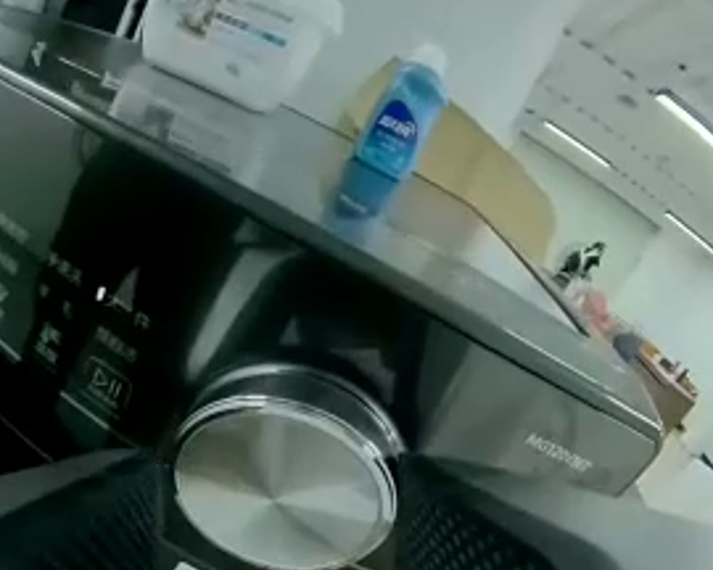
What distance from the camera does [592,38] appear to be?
3145 millimetres

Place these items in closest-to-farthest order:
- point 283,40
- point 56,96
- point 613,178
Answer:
point 56,96 < point 283,40 < point 613,178

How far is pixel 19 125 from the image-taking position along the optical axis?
9.1 centimetres

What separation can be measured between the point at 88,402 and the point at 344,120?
31.86 inches

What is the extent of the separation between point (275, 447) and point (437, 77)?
1.032 feet

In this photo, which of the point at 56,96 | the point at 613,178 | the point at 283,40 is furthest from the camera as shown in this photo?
the point at 613,178

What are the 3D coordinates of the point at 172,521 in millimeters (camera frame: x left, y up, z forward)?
(65, -90, 127)

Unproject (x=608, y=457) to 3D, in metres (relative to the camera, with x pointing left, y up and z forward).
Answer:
(-0.078, -0.052, 0.111)

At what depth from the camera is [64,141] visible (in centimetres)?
9.2

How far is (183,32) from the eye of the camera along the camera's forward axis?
0.27m

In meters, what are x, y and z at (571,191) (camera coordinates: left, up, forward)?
(-3.044, 1.267, 5.326)

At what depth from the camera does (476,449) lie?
0.11m

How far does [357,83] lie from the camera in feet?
4.73

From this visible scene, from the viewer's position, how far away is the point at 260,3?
0.25 meters

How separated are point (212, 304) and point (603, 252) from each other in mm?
6466

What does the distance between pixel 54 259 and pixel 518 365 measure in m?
0.14

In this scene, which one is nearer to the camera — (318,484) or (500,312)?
(318,484)

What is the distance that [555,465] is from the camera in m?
0.11

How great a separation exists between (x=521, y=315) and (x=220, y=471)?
10.7 centimetres

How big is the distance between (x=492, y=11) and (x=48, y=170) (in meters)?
1.69

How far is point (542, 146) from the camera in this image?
17.161 ft

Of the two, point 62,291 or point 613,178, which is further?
point 613,178
